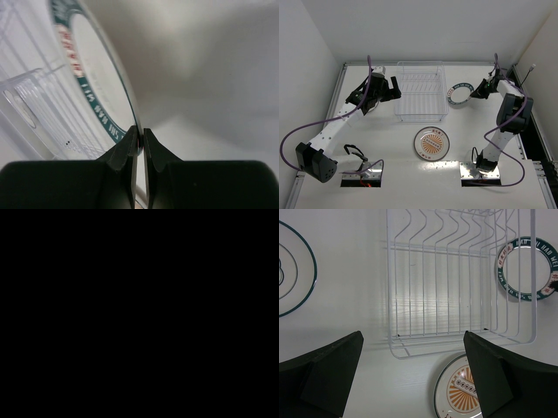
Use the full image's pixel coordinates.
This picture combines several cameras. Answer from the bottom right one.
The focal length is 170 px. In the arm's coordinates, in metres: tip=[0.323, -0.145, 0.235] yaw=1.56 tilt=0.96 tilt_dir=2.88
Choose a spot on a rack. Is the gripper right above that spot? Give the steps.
Rack: pixel (453, 282)
Spot straight below the gripper: (380, 327)
Error right in the image ~ 0.175 m
Error up in the image ~ 0.106 m
Image right, in the arm's axes = (cos(yaw), sin(yaw)) = (cos(1.56), sin(1.56)) = (0.011, 1.000)
Image up, in the arm's axes = (-sin(yaw), cos(yaw)) = (-1.000, 0.011)
Move = error right * image right + error up * image up = 0.175 * (0.011, 1.000) + 0.106 * (-1.000, 0.011) = (-0.104, 0.176) m
Target = tip + move = (0.323, -0.145) + (-0.104, 0.176) = (0.219, 0.031) m
Length of the move = sqrt((-0.104)**2 + 0.176**2) = 0.204 m
Lined up (within 0.02 m)? 0.204 >= 0.02, so no
